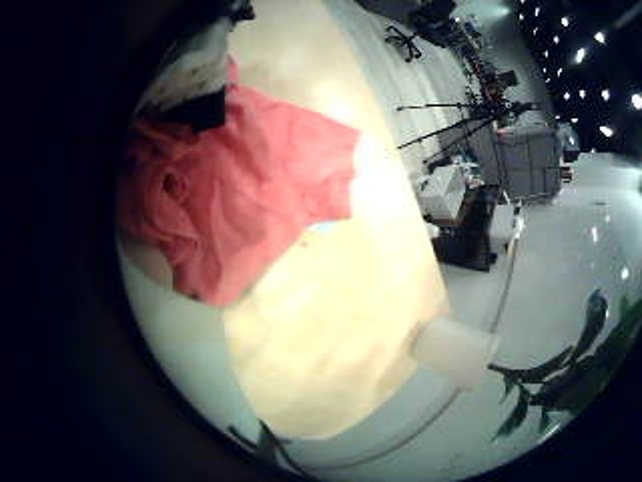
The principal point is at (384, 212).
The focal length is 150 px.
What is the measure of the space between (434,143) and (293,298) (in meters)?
2.095

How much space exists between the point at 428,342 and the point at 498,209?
1103mm

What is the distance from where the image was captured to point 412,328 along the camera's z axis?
336mm

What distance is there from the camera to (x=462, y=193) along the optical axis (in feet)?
4.412

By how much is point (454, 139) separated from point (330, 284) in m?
2.112

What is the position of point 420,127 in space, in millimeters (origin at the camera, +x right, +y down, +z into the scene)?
(418, -1015, 1633)

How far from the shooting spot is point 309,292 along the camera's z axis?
0.603ft

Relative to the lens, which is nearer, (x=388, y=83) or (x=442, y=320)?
(x=442, y=320)

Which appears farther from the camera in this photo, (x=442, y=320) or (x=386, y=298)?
(x=442, y=320)

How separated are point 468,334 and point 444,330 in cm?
6.9

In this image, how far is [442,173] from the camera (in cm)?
127.3

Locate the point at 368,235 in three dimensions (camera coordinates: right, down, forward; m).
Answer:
(-0.029, 0.040, 0.250)

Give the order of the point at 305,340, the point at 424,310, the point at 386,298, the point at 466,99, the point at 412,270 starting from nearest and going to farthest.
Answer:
the point at 305,340 → the point at 386,298 → the point at 412,270 → the point at 424,310 → the point at 466,99

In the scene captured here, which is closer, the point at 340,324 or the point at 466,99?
the point at 340,324

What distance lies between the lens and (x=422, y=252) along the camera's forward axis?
13.82 inches

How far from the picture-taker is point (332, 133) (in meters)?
0.175

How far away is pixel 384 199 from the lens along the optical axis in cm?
27.3

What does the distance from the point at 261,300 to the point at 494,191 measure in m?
1.786

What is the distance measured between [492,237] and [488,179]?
1.135m

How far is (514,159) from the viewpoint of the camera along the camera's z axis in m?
1.304

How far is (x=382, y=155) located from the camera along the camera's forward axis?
0.882 ft

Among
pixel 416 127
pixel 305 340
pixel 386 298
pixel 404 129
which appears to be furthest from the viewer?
pixel 416 127

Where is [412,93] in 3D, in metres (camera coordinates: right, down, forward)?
(0.335, -1.484, 1.556)
